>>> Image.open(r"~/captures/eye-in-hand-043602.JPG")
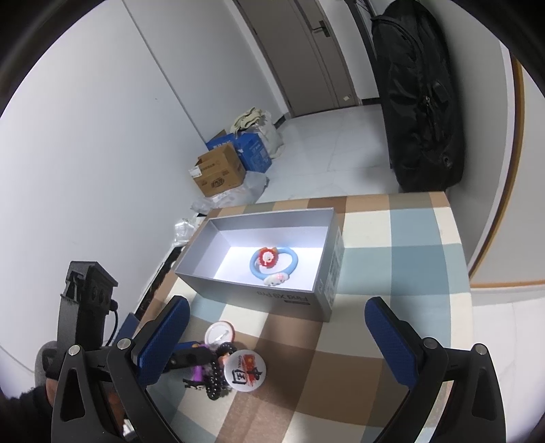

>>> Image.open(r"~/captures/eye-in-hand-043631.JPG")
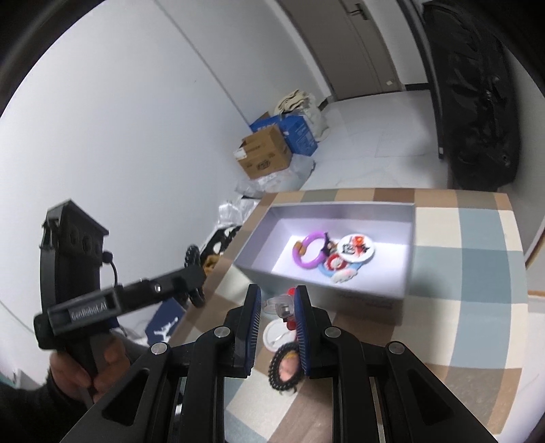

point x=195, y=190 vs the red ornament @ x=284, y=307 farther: Point x=195, y=190.
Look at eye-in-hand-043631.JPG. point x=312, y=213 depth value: 25.2 centimeters.
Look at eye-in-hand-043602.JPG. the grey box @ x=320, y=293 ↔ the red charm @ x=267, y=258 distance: 11.0 centimeters.
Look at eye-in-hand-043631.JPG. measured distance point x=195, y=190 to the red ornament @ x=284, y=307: 107.4 centimeters.
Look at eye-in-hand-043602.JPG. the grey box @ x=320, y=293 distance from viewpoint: 16.4 centimeters.
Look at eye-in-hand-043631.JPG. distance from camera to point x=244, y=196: 125.8 centimeters.
